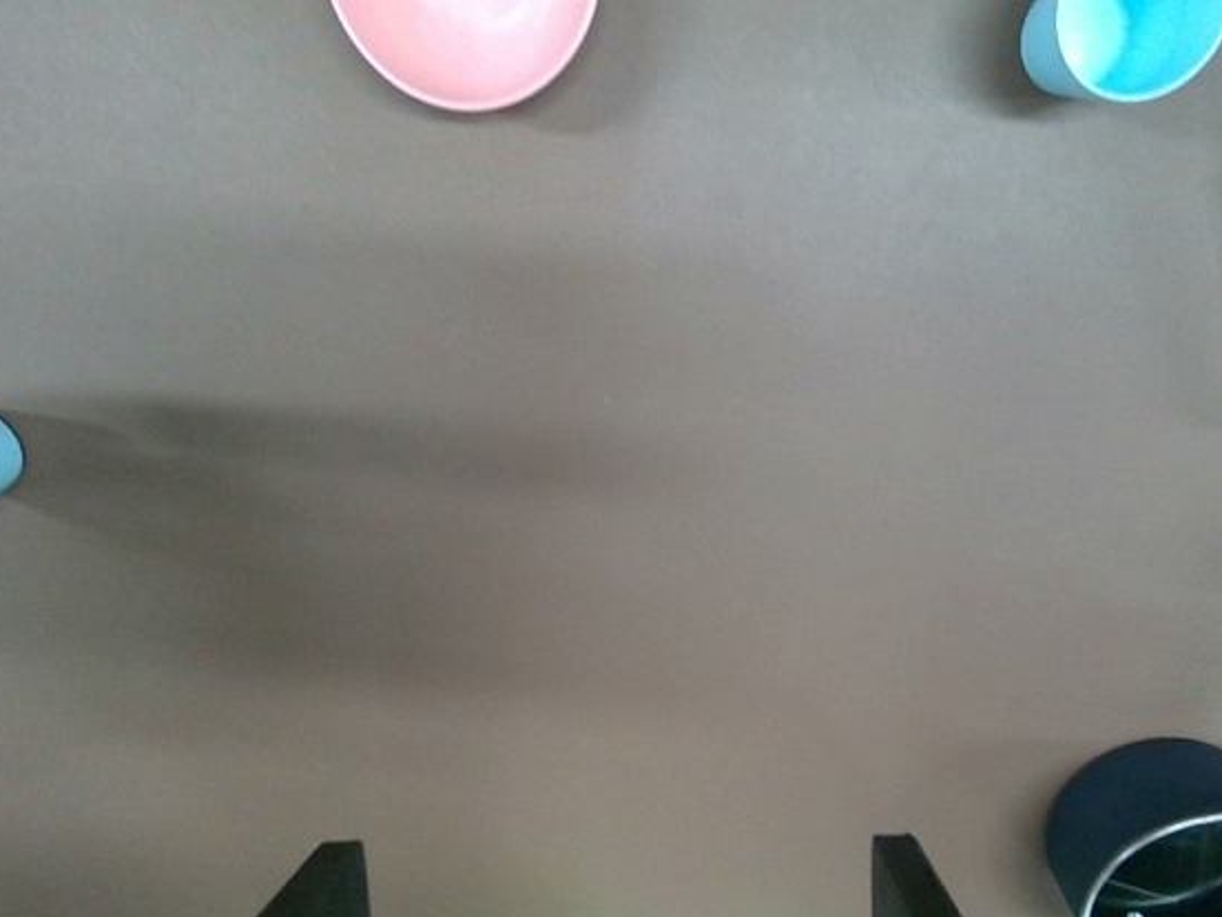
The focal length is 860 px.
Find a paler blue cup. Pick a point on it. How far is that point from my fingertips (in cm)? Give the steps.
Where the fingertips would meet: pixel (624, 847), depth ≈ 16.4 cm
Paler blue cup: pixel (1121, 45), depth ≈ 44.5 cm
Forward = object depth − fingertip depth = 44.5 − 16.4 = 28.1 cm
Right of the fingertips ≈ 24.2 cm
Down from the fingertips ≈ -31.7 cm
Straight-line distance = √(forward² + right² + down²) = √(28.1² + 24.2² + (-31.7)²) = 48.8 cm
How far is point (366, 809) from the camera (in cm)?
65.2
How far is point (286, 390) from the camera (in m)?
0.534
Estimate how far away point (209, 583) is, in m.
0.585
